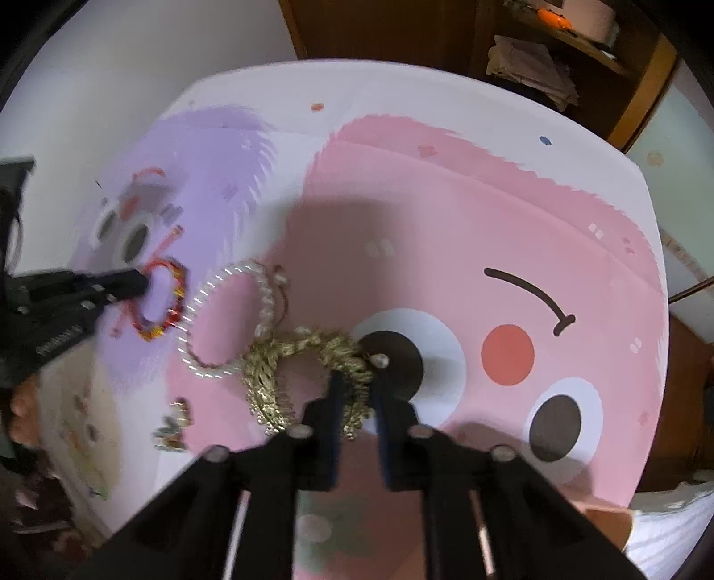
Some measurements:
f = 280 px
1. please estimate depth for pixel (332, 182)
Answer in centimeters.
17.4
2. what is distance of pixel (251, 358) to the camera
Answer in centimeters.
14.1
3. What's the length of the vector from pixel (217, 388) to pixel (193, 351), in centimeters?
3.1
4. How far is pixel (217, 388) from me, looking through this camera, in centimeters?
14.6
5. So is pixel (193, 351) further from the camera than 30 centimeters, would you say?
no
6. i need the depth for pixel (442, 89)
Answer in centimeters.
19.4
